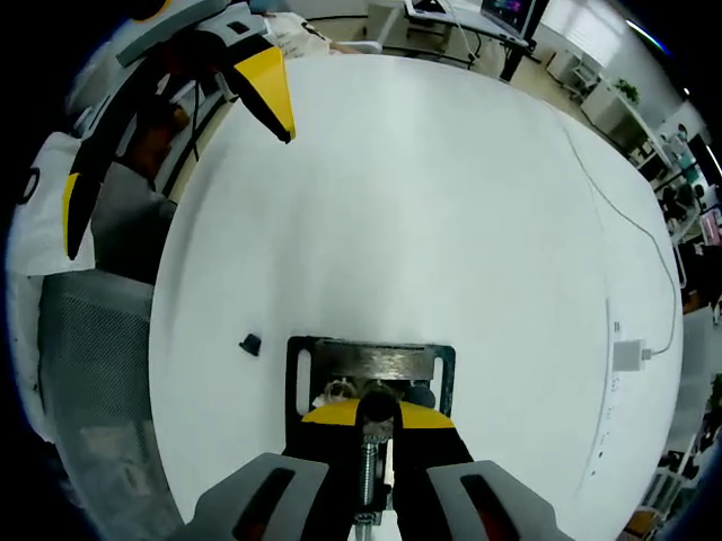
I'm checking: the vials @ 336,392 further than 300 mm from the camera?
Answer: nope
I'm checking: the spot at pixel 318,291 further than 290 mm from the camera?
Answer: nope
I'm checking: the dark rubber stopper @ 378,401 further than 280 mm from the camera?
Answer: nope
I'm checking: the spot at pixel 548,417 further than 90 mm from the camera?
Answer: yep
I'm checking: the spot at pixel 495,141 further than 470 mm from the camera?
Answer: nope
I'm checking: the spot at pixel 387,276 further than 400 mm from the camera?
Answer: nope
